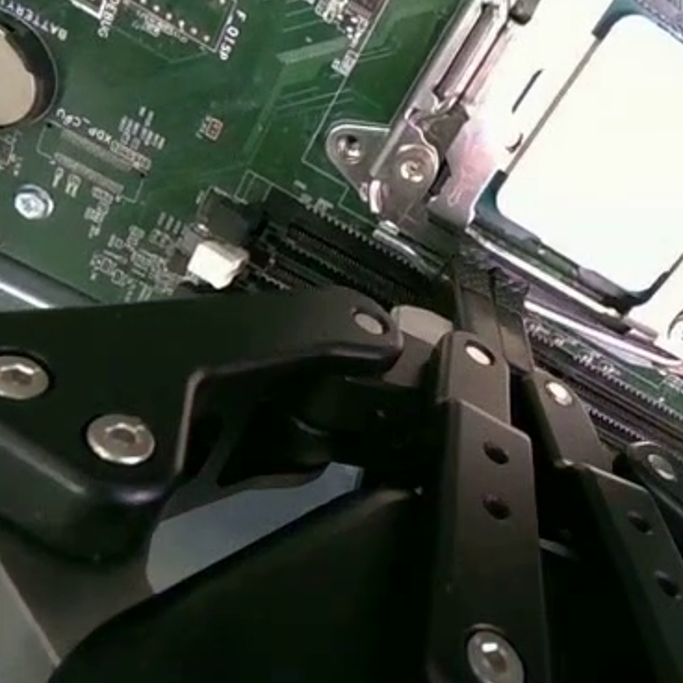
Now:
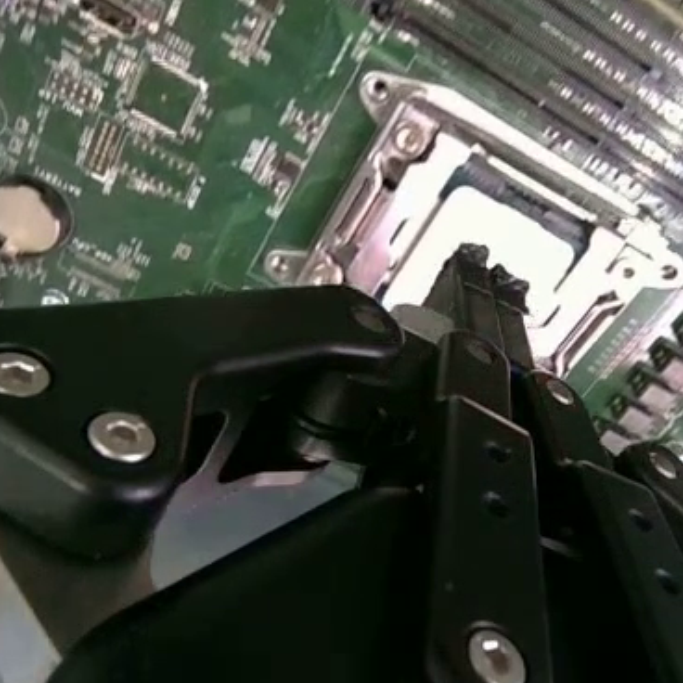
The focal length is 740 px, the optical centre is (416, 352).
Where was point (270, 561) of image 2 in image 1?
on the gripper
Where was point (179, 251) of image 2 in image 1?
[205, 128]
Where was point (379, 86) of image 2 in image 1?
out of view
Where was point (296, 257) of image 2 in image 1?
[372, 134]
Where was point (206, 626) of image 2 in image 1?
on the gripper
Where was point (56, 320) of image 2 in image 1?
on the gripper
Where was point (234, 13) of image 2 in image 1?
out of view
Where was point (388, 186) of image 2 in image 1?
[517, 18]
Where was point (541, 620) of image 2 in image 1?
on the gripper
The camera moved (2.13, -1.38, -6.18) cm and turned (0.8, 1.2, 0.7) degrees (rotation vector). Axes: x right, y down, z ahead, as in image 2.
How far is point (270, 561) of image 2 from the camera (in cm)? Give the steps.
Match in image 1: it moves with the camera, so can't triangulate
Depth by eye: about 7.1 cm
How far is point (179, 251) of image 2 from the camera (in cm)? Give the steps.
Match in image 1: (205, 128)
Lens distortion: small
Corrected for the turn = (205, 128) rotated by (-0.8, -1.2, -0.7) degrees = (186, 141)
Disparity in y = 141 - 251 = -110 px
Pixels from centre = 141 - 352 = -211 px
Depth = (focal length * move down - pixels from centre * move ahead) / disparity = (740 * (-1.38) - (-211) * (-6.18)) / (-110) = (-1021.2 - 1303.98) / (-110) = -2325.18 / (-110) = 21.1 cm
